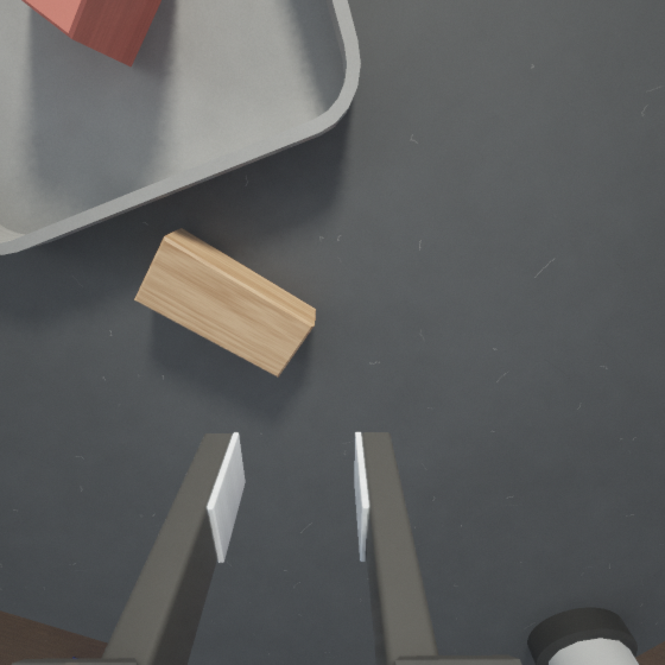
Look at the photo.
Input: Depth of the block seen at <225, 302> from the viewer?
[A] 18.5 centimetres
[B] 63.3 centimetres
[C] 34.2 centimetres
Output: [A] 18.5 centimetres
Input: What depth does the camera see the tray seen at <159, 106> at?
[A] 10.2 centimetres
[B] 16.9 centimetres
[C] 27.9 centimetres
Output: [B] 16.9 centimetres
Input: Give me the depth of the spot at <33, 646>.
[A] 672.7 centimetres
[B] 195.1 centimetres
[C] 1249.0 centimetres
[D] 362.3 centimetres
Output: [B] 195.1 centimetres
